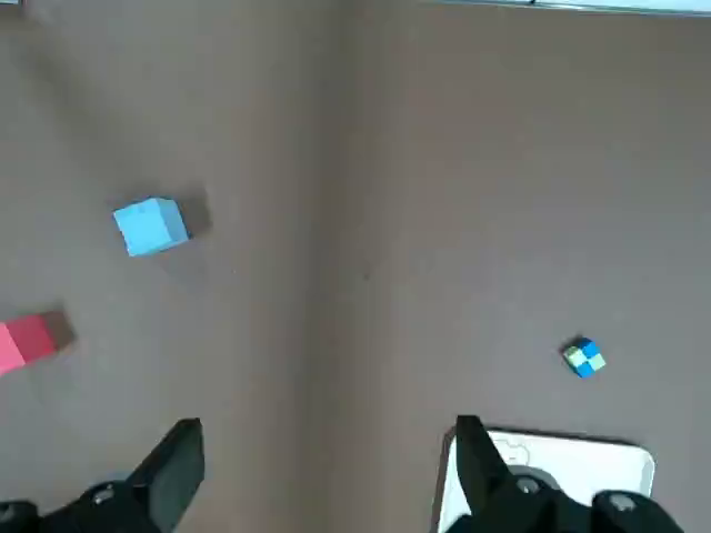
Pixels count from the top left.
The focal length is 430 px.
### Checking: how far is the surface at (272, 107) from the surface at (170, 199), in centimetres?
19.4

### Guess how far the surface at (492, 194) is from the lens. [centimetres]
61.0

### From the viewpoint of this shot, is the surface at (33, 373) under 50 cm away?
Nope

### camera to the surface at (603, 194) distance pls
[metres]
0.612

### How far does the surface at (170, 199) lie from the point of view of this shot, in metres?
0.606

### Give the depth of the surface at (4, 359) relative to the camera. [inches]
21.8

